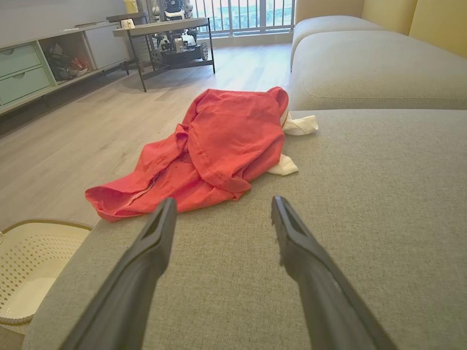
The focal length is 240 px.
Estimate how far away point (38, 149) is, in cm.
129.5
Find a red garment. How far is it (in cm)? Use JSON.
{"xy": [197, 167], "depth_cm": 27.6}
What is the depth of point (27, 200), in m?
0.94
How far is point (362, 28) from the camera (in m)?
1.31
